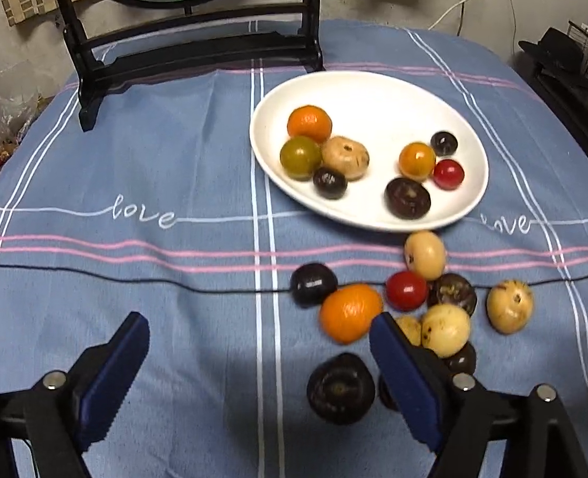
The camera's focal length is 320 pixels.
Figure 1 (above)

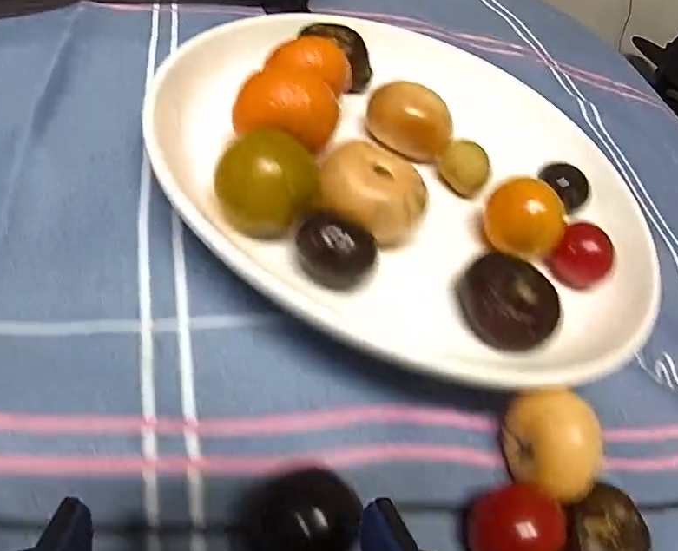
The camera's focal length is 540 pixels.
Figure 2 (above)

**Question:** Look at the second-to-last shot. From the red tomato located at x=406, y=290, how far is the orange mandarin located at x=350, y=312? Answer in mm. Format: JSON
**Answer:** {"result_mm": 54}

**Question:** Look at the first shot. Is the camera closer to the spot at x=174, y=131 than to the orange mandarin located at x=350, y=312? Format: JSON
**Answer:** {"result": false}

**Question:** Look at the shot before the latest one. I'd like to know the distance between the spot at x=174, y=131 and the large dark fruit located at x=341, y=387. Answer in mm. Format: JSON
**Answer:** {"result_mm": 322}

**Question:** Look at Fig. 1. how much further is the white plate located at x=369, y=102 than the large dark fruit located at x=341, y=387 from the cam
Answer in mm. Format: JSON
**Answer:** {"result_mm": 185}

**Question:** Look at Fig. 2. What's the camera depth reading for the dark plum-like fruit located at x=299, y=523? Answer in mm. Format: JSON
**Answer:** {"result_mm": 129}

